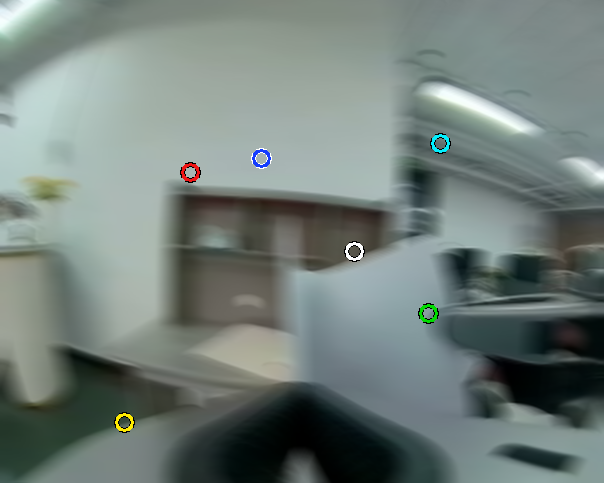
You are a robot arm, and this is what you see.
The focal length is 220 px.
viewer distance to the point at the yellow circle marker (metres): 0.64
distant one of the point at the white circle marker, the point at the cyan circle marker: point at the cyan circle marker
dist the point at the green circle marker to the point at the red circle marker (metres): 1.12
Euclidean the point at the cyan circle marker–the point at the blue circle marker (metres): 3.25
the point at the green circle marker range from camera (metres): 0.15
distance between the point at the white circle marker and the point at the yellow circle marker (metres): 1.30
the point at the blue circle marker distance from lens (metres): 1.00
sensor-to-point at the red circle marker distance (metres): 1.00
